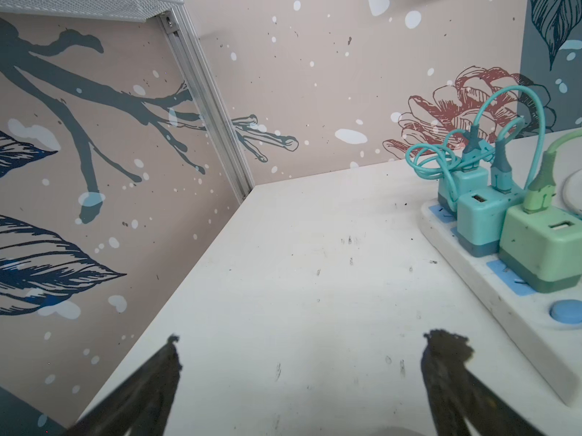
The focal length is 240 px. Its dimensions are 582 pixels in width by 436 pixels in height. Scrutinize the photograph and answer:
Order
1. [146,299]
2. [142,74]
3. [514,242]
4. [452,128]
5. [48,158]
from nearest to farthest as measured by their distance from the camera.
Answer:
[514,242] < [48,158] < [146,299] < [142,74] < [452,128]

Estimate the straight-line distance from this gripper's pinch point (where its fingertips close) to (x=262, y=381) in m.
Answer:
0.139

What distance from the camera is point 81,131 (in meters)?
0.320

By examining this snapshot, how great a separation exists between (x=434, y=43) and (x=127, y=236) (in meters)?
0.558

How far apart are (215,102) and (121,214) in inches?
11.28

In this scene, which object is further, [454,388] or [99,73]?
[99,73]

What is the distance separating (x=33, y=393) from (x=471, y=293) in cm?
43.5

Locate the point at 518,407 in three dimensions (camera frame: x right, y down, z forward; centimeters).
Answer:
(13.6, 10.6, 14.5)

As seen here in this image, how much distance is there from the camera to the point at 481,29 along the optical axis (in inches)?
14.51

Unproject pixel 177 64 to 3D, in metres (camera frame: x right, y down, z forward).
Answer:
(-0.219, -0.277, 0.475)

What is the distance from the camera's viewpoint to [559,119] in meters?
0.392

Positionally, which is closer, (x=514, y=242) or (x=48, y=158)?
(x=514, y=242)

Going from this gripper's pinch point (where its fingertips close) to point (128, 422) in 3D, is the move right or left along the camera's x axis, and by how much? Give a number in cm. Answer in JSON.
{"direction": "left", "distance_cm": 4.7}

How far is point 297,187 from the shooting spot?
1.622 feet

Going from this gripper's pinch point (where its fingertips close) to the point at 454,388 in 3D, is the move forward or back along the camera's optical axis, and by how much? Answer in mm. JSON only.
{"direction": "back", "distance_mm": 20}

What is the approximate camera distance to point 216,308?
0.293 metres

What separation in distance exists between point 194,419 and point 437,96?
1.768 feet

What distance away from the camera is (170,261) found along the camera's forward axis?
16.66 inches

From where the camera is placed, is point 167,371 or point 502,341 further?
point 502,341

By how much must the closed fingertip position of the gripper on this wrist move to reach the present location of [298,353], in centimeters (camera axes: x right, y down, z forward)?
(0.5, 6.2, 12.1)

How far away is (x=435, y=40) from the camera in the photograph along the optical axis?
39.0 cm

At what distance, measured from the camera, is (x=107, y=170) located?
0.344 m

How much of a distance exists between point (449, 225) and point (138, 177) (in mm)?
423

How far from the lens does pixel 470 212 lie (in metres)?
0.185

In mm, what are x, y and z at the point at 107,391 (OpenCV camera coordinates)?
(-179, 158, 248)

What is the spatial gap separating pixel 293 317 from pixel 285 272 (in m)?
0.064

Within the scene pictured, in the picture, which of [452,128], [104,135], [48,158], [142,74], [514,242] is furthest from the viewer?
[452,128]
